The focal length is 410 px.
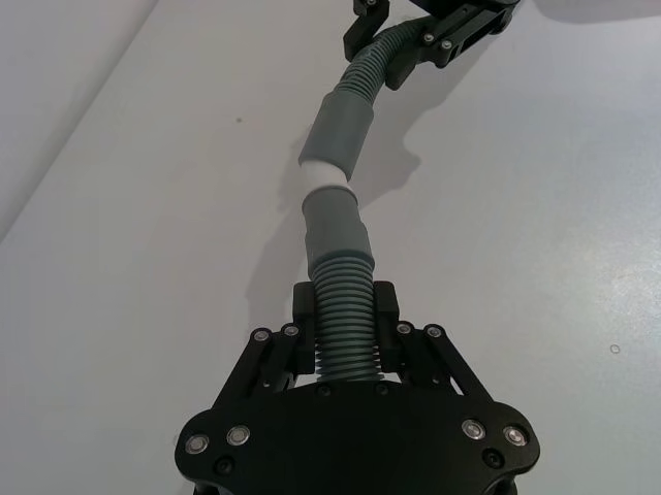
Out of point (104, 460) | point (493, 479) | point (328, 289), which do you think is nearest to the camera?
point (493, 479)

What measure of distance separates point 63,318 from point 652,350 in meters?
0.402

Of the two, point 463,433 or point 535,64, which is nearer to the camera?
point 463,433

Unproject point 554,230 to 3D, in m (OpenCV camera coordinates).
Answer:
(0.173, -0.014, 0.312)

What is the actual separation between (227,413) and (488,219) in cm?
27.1

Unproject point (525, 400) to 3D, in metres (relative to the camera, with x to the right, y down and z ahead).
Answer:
(0.123, 0.095, 0.254)

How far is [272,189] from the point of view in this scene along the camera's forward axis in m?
0.343

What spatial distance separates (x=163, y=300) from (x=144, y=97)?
228 millimetres

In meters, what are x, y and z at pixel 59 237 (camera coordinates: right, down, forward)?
(-0.213, -0.009, 0.318)

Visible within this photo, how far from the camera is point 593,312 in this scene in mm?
280

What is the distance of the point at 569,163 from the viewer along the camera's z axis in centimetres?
34.1

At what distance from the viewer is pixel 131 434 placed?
250mm

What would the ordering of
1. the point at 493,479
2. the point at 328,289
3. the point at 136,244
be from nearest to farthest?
the point at 493,479
the point at 328,289
the point at 136,244

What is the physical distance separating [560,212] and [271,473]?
1.022ft

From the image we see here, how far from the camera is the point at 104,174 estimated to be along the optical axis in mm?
351

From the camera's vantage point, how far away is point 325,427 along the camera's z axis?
0.100 metres

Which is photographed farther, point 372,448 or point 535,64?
point 535,64

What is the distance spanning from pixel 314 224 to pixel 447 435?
101 mm

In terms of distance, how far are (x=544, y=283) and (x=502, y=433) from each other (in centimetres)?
22.6

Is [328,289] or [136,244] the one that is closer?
[328,289]

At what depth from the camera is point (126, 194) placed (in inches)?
13.44

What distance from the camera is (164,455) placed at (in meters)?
0.243

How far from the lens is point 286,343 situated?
0.142 meters
